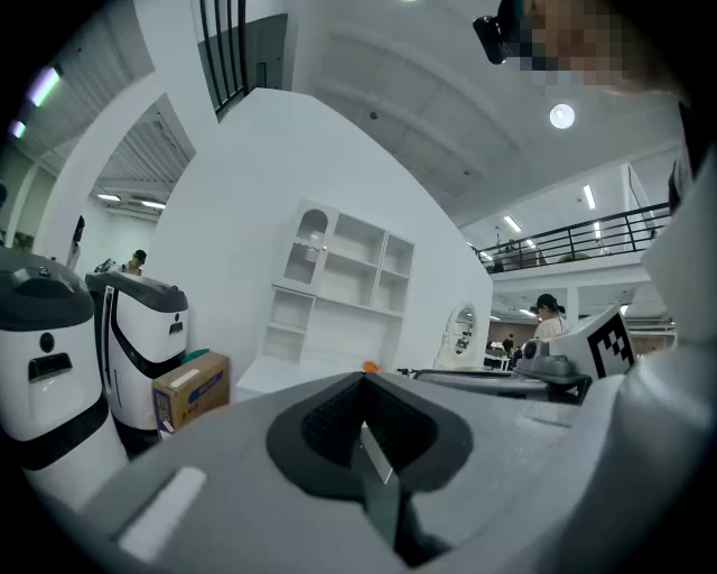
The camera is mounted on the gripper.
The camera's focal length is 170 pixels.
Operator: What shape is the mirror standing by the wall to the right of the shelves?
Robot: The mirror is oval.
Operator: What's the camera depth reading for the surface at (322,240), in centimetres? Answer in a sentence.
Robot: The surface at (322,240) appears at a camera distance of 109 centimetres.
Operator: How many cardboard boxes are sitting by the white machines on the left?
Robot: There is one cardboard box there.
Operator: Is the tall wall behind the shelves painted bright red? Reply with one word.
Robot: No
